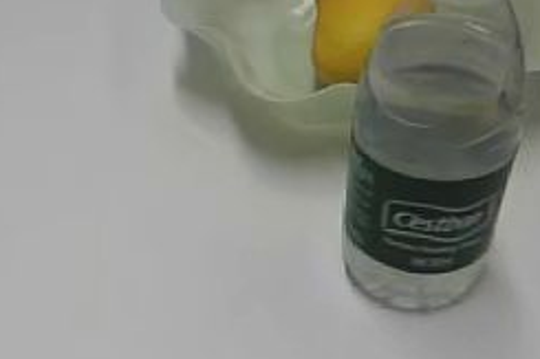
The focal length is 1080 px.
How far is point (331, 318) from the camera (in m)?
0.458
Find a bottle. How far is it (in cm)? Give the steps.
Position in the image: (439, 106)
Edge pixels: (357, 92), (521, 109)
Apparent span = √((521 − 357)² + (109 − 92)²) = 165 px
Actual span ≈ 6.0 cm
Distance from the camera = focal length × actual span ÷ apparent span = 1080 × 6.0 ÷ 165 = 39.3 cm
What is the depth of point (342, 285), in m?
0.471
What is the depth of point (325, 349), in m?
0.447
